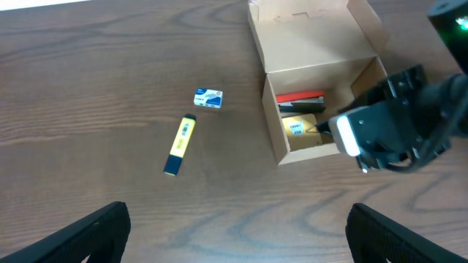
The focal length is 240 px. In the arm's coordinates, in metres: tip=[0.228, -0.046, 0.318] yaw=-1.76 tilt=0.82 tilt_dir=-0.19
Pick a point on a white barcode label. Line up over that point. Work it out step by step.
White barcode label: pixel (296, 126)
Going straight down, the gripper lands at: (234, 219)
Error right in the image ~ 0.115 m
Error up in the image ~ 0.161 m
Image right, in the arm's axes = (cos(yaw), sin(yaw)) = (cos(-1.76), sin(-1.76)) = (-0.188, -0.982)
Image up, in the arm's axes = (-sin(yaw), cos(yaw)) = (0.982, -0.188)
Move = error right * image right + error up * image up = 0.115 * (-0.188, -0.982) + 0.161 * (0.982, -0.188) = (0.136, -0.143) m
New position = tip + move = (0.228, -0.046) + (0.136, -0.143) = (0.364, -0.189) m
Length of the move = sqrt(0.136**2 + (-0.143)**2) = 0.197 m
Lined up before moving (within 0.02 m)? 0.197 >= 0.02, so no
